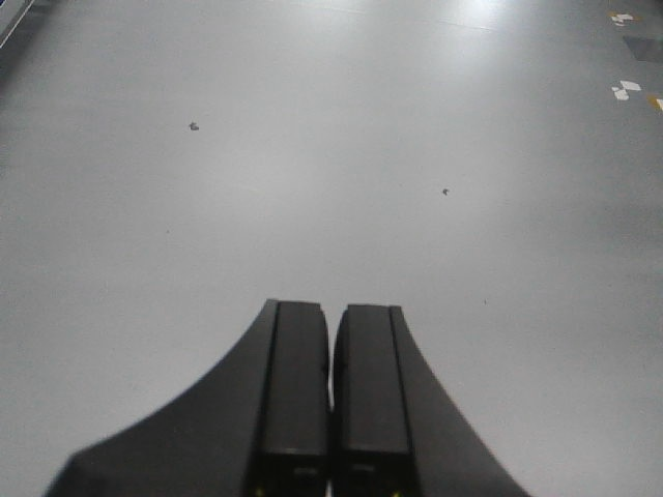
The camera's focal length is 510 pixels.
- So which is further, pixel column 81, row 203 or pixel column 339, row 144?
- Pixel column 339, row 144, I'd say.
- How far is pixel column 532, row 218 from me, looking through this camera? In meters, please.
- 1.49 m, roughly.
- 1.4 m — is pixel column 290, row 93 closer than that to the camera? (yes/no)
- No.
